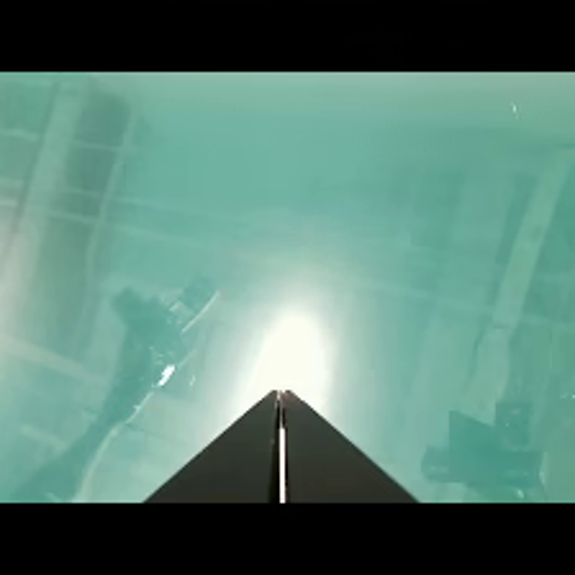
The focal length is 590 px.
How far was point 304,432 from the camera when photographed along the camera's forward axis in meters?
0.135

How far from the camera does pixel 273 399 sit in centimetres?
16.0

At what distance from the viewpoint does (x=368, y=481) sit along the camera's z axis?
0.362 feet

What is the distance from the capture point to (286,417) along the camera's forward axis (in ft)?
0.479

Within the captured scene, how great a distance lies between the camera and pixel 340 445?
0.412 feet

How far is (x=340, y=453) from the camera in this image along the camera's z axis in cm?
12.3

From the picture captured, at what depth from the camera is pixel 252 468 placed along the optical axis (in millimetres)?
117
